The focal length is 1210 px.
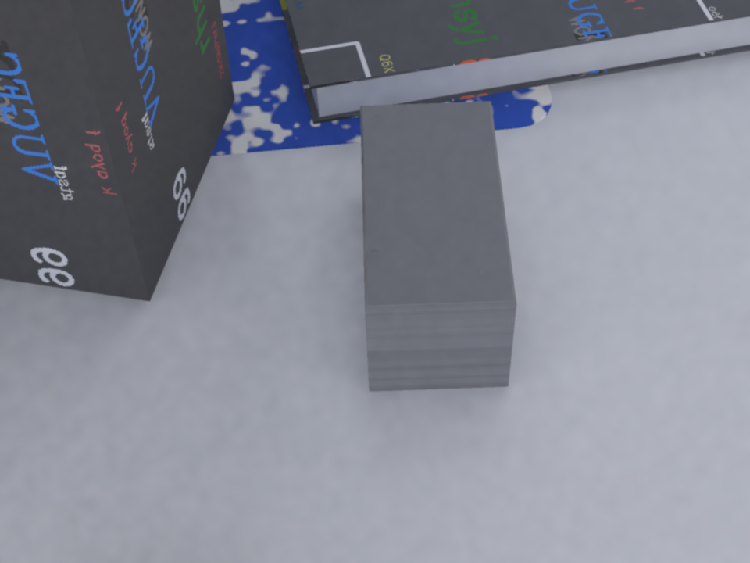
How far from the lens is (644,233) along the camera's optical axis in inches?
12.16

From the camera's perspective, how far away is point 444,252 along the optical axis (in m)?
0.27

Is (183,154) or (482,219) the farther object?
(183,154)

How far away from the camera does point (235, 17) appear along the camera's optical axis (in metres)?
0.37

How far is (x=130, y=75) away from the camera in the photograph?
263 mm

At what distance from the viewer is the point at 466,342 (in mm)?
266

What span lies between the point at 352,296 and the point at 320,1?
0.10m

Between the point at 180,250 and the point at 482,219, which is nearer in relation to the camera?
the point at 482,219

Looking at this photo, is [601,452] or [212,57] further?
[212,57]

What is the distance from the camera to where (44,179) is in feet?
0.88

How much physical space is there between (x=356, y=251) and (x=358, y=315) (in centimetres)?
2.1

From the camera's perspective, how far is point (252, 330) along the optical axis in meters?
0.29

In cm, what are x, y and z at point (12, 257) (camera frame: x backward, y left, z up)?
(-29.5, 8.8, 0.6)

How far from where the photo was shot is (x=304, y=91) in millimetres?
346

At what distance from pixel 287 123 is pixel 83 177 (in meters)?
0.09

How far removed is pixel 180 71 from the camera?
0.29 m

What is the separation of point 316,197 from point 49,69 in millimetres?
94

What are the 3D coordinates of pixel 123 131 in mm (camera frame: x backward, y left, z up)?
(-264, 55, 33)

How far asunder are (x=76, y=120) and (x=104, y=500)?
0.08m

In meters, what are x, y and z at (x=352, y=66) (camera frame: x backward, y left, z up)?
(-0.332, 0.006, 0.059)

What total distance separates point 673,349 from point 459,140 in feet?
0.23
